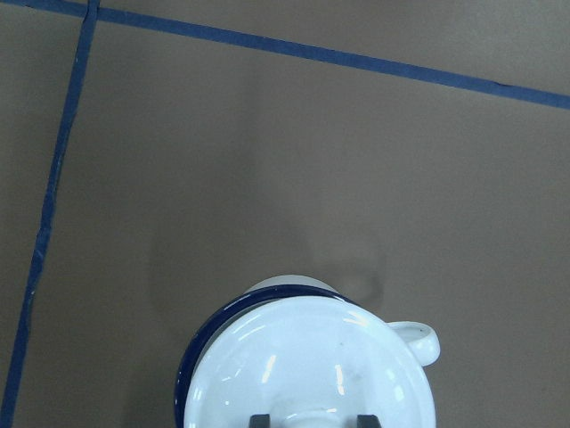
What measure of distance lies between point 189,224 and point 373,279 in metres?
0.14

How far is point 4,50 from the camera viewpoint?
0.30 m

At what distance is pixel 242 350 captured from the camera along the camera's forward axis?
0.17 m

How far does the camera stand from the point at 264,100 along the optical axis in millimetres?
298

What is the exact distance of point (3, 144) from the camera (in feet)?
0.99

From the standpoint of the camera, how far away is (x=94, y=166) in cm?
29.9

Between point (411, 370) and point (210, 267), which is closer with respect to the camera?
point (411, 370)

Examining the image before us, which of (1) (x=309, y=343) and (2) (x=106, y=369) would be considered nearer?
(1) (x=309, y=343)

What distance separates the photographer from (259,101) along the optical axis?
29.8cm

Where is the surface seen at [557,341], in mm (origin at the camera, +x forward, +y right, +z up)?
(291, 193, -89)

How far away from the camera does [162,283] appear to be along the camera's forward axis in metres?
0.30

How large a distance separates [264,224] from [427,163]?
0.407 ft

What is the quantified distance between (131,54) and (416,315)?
0.28 m

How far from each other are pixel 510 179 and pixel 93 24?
0.32 meters

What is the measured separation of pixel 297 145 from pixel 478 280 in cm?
16.0

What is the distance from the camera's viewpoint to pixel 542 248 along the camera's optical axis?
0.29 metres

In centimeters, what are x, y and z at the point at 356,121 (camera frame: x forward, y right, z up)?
(29.7, 5.1, 6.8)

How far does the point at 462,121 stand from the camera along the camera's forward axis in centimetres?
29.5

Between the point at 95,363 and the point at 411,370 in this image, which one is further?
the point at 95,363

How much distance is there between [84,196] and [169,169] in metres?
0.07

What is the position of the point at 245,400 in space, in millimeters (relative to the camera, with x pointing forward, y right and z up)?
(167, -16, -74)
